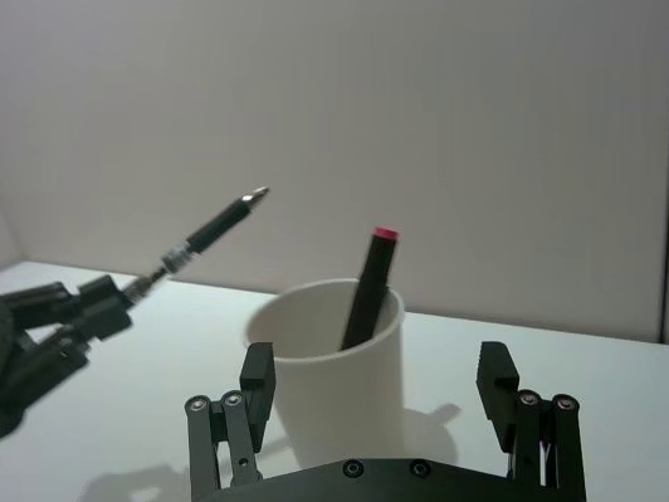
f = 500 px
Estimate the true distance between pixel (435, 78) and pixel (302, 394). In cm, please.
about 26.7 cm
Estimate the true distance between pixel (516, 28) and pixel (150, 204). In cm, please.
about 47.3 cm
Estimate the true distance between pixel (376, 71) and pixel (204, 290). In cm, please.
about 34.4 cm
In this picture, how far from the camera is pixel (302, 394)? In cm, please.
about 24.7 cm
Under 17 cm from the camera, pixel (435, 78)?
nope
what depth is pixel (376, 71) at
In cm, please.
about 40.8 cm
